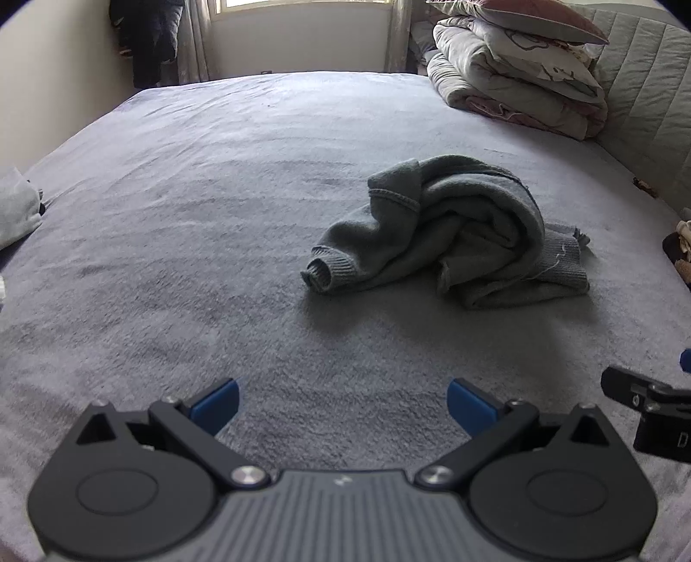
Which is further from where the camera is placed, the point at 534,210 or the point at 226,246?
the point at 226,246

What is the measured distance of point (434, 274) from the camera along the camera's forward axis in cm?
28.5

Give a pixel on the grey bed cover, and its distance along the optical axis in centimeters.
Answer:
(194,216), 34.8 centimeters

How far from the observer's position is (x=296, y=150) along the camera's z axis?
481 millimetres

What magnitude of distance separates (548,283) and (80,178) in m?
0.829

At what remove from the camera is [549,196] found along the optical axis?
16.37 inches

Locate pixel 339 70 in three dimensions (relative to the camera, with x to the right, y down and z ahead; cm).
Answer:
(-3.2, -173.9, 196.6)

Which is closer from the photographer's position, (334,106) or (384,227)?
(384,227)

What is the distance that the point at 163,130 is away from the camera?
2.102 feet

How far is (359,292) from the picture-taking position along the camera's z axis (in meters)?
0.269

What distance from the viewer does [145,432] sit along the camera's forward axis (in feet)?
0.257

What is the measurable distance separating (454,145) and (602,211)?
0.978 feet

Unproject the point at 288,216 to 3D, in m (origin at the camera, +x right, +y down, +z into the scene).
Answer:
(-0.062, -0.097, 0.346)

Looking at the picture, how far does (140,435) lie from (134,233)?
34.1cm

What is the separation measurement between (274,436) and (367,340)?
96mm

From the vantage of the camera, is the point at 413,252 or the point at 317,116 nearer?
the point at 413,252

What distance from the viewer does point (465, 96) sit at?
0.742m

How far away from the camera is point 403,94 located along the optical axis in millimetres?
837

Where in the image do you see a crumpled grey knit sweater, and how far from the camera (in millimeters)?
(449, 234), 269 millimeters
